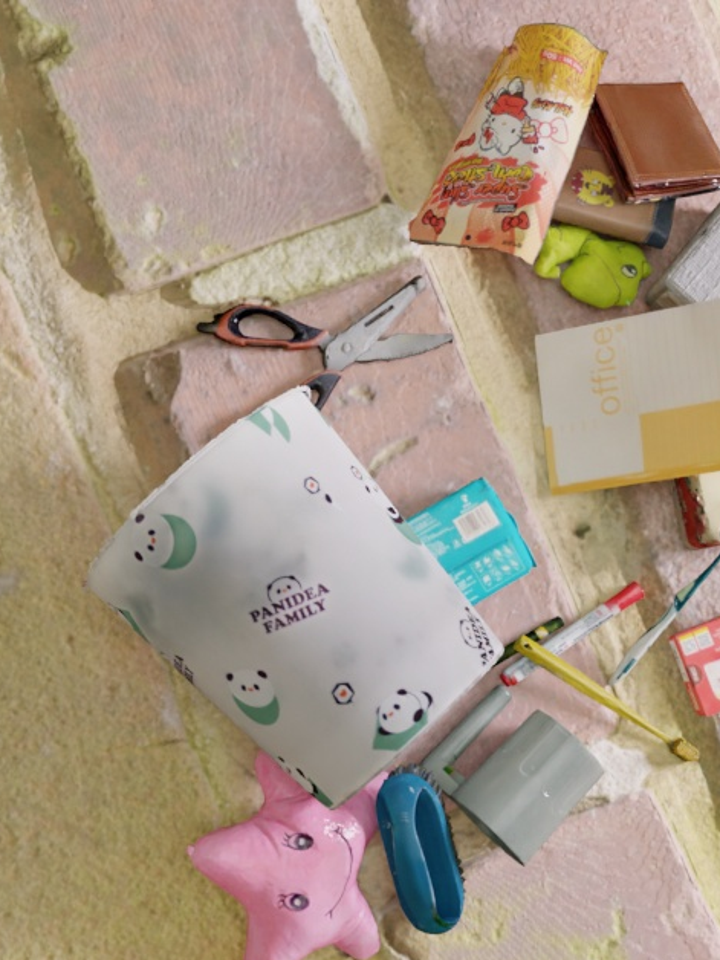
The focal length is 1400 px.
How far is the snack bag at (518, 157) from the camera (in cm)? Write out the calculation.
Edge pixels: (579, 31), (465, 247)
True size across the line of sight: about 21.0 cm
Size in the image = sqrt((579 - 465)^2 + (247 - 31)^2) = 244 px
Distance = focal length * true size / size in the image = 1400 * 21.0 / 244 = 120.5 cm
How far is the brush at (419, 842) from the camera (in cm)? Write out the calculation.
Edge pixels: (397, 771), (444, 933)
True size across the line of sight: about 13.6 cm
Size in the image = sqrt((444 - 397)^2 + (933 - 771)^2) = 169 px
Distance = focal length * true size / size in the image = 1400 * 13.6 / 169 = 112.7 cm
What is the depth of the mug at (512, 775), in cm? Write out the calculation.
Edge pixels: (462, 721), (565, 818)
True size across the line of sight: about 11.8 cm
Size in the image = sqrt((565 - 462)^2 + (818 - 721)^2) = 141 px
Distance = focal length * true size / size in the image = 1400 * 11.8 / 141 = 117.2 cm
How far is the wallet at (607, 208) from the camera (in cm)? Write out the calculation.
Edge pixels: (564, 182), (673, 219)
True size across the line of sight: about 10.1 cm
Size in the image = sqrt((673 - 564)^2 + (219 - 182)^2) = 115 px
Distance = focal length * true size / size in the image = 1400 * 10.1 / 115 = 123.0 cm
